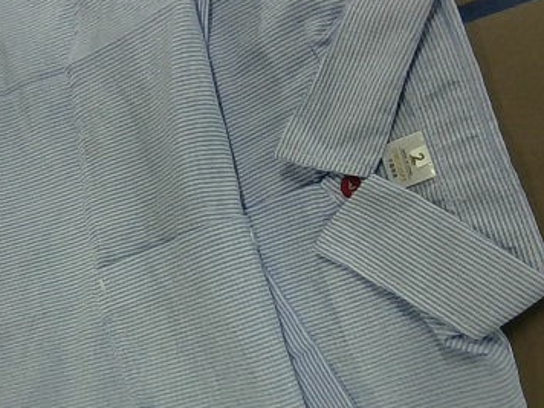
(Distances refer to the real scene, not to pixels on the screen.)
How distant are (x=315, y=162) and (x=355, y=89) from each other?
0.04m

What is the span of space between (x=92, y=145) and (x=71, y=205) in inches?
1.59

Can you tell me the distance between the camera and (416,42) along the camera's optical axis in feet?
1.20

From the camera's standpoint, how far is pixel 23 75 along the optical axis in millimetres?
461

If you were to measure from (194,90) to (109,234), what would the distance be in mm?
103

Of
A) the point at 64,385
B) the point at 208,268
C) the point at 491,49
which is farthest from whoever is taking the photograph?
the point at 64,385

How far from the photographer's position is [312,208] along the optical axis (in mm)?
386

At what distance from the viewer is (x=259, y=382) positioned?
0.38 metres

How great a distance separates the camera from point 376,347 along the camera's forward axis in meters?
0.36

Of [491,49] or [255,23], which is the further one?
[255,23]

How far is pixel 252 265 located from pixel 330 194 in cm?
5.7

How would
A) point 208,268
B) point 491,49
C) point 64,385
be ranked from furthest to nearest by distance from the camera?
1. point 64,385
2. point 208,268
3. point 491,49

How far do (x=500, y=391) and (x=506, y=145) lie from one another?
0.12m

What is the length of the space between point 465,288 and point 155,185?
0.19 meters

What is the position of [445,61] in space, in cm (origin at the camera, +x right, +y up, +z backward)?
(8.9, 7.3, -36.5)

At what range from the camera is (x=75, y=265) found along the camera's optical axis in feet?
1.44

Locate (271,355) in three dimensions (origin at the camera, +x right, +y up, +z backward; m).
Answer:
(0.000, -0.082, -0.379)

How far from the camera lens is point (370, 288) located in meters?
0.37

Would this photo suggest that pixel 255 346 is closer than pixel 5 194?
Yes

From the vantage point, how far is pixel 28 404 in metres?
0.44

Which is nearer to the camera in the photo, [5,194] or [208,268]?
[208,268]

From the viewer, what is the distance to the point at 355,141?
378 mm

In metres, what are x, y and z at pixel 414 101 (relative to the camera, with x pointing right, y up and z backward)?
(0.074, 0.053, -0.369)
